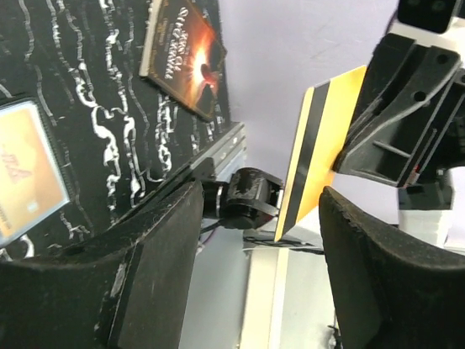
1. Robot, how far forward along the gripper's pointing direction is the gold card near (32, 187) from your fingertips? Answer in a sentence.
The along-axis distance from the fingertips to the gold card near (32, 187) works out to 6.3 cm.
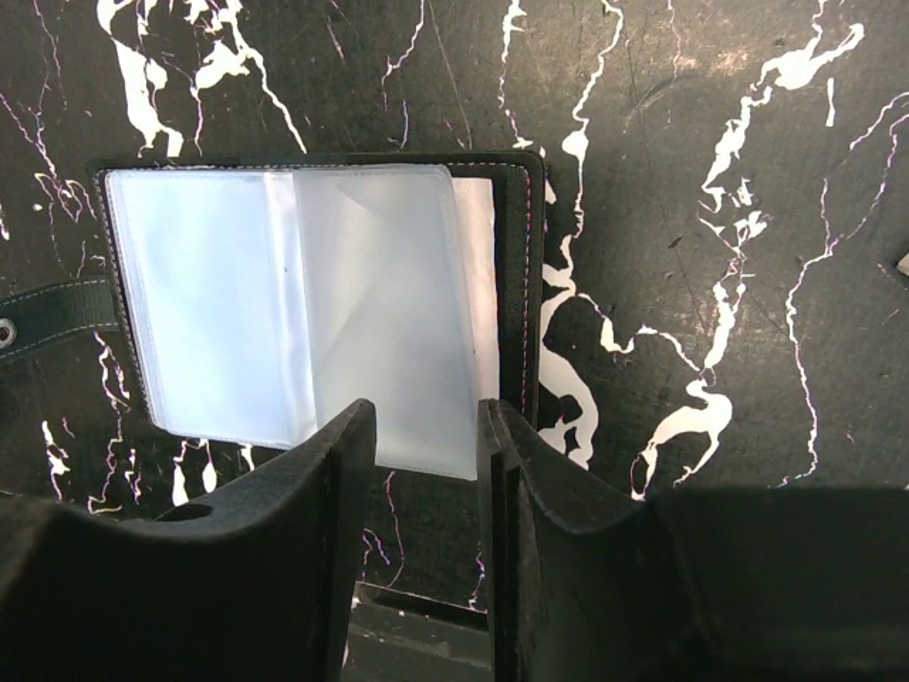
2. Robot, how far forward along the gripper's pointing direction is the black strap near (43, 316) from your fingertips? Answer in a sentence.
The along-axis distance from the fingertips to the black strap near (43, 316) works out to 5.0 cm.
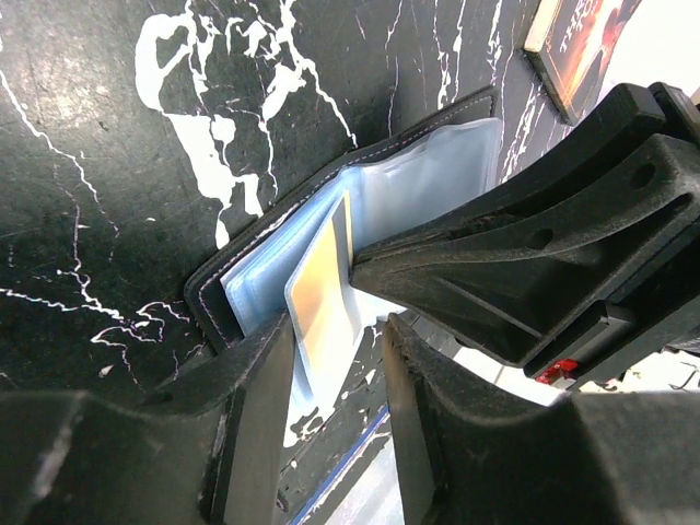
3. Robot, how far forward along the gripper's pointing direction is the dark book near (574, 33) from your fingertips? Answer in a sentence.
The along-axis distance from the fingertips to the dark book near (574, 33) works out to 23.9 cm.
